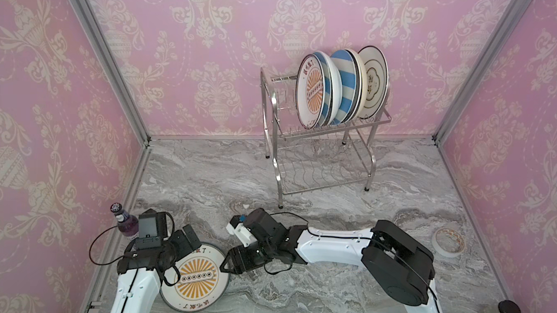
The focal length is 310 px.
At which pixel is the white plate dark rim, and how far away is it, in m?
(377, 70), 0.838 m
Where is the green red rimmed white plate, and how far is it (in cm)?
(365, 84), 77.3 cm
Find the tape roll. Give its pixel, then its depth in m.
(447, 242), 0.952 m
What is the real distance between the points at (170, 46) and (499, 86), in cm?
103.0
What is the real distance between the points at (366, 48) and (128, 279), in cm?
79.9
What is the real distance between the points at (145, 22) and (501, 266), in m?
1.305
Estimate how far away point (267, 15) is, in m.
0.901
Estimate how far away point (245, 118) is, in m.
1.201
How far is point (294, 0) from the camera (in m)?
0.865
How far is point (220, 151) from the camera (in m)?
1.200
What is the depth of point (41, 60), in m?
0.737
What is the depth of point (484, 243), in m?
0.997
